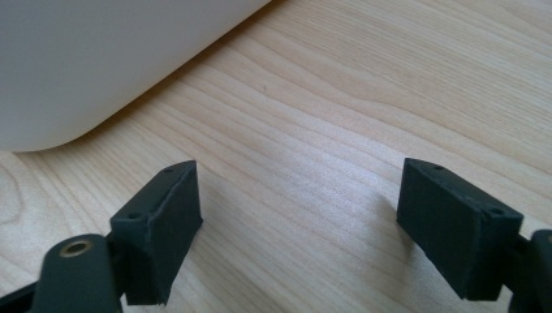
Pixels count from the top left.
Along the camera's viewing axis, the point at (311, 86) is 144mm out.
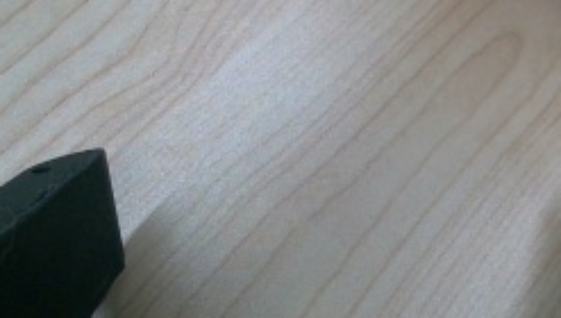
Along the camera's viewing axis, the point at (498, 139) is 102mm out.
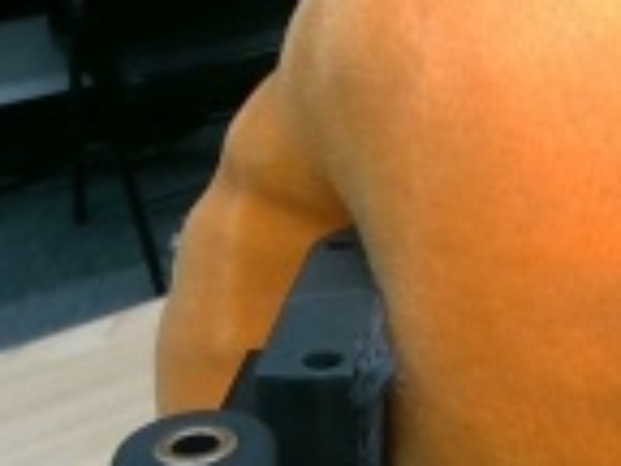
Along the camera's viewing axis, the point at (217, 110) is 2324mm out.
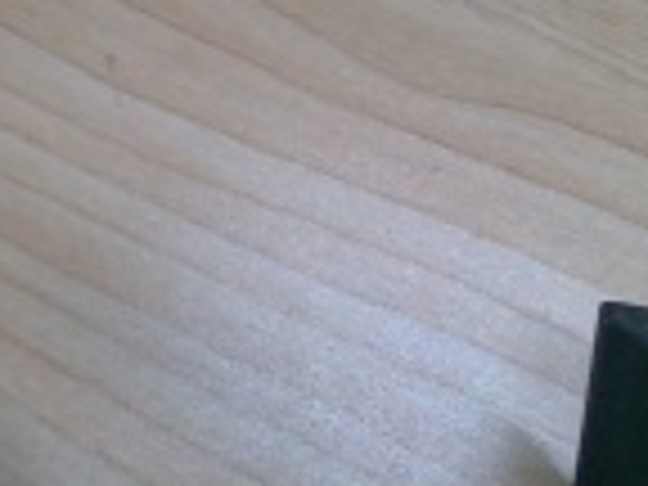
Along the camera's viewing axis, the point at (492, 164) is 141mm out.
